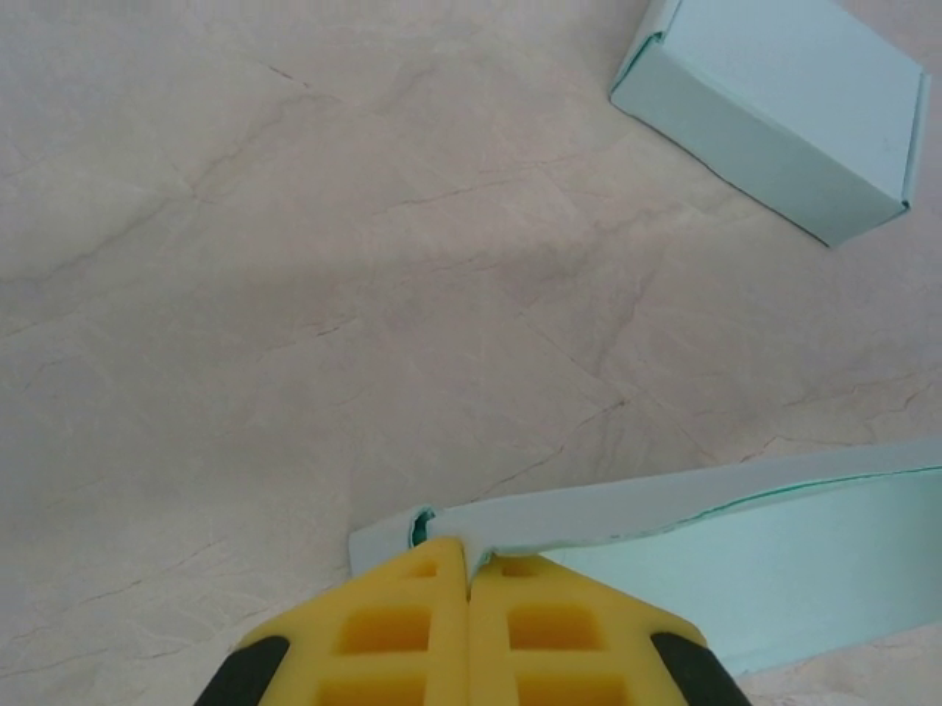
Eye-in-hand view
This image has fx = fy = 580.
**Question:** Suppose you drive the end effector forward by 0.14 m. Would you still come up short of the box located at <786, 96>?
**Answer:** Yes.

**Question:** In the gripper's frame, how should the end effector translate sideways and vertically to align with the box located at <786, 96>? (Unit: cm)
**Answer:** Move the gripper 15.5 cm to the right and 6.4 cm up.

